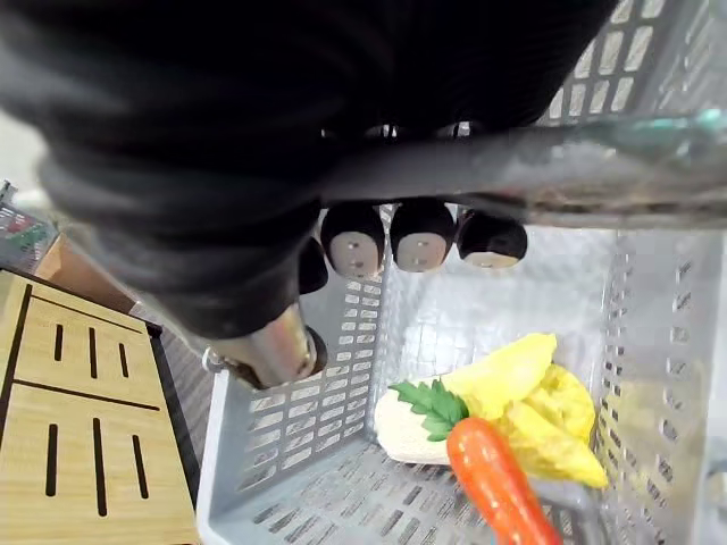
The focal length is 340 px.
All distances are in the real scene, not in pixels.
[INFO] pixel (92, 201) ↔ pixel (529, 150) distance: 7.2 centimetres
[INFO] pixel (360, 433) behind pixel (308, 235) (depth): 23.5 centimetres
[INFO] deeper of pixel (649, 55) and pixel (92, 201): pixel (649, 55)
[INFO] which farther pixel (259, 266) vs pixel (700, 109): pixel (700, 109)
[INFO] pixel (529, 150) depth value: 6.3 centimetres
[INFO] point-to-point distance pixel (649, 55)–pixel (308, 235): 18.9 centimetres
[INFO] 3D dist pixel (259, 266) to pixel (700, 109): 16.8 centimetres
